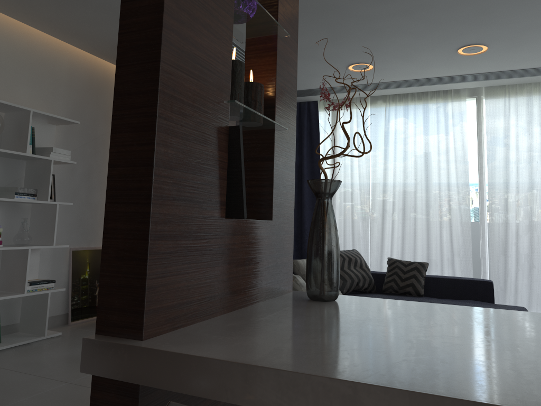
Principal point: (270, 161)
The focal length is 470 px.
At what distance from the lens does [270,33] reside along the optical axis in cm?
141

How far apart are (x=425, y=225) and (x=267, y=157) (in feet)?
14.4

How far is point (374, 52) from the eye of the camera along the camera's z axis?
4.26m

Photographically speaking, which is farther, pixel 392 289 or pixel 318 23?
pixel 392 289

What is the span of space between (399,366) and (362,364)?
0.06 meters

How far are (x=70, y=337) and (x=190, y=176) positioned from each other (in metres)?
3.55

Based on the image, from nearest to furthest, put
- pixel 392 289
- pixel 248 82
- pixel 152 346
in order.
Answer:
pixel 152 346 → pixel 248 82 → pixel 392 289

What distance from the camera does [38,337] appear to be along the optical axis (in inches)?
146

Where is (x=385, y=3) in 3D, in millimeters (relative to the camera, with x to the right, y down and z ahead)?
(824, -1123, 3332)

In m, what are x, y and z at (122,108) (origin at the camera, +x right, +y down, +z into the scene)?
(-0.29, -0.10, 0.90)

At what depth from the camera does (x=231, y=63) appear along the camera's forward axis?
114cm

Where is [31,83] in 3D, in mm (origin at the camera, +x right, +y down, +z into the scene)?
(-2068, -672, 4047)

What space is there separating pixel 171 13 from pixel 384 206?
16.1 ft

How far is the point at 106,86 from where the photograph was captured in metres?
4.87

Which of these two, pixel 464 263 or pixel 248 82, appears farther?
pixel 464 263

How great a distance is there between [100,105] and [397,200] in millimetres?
3479

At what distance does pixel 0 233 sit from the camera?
346 centimetres

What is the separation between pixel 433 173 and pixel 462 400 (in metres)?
5.10

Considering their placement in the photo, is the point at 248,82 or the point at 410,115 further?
the point at 410,115

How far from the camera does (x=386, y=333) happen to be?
93 cm

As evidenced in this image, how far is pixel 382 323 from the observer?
3.35ft

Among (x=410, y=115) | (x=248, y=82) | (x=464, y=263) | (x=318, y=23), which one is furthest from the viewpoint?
(x=410, y=115)

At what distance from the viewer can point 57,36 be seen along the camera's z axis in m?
4.10
